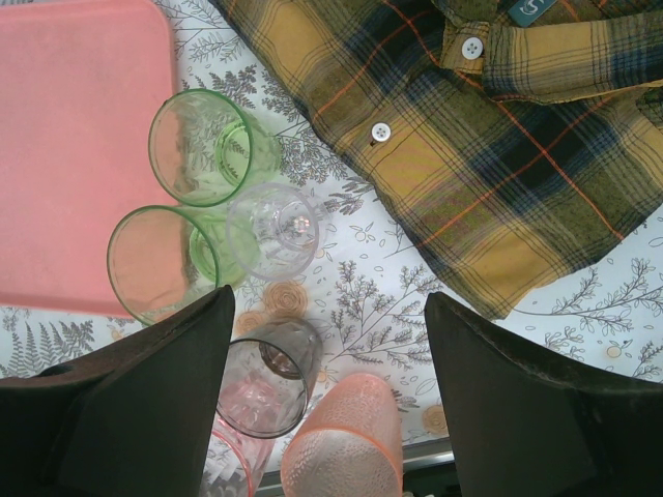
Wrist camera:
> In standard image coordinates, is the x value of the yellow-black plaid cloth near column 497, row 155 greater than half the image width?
yes
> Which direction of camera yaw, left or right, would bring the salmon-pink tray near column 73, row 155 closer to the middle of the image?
left
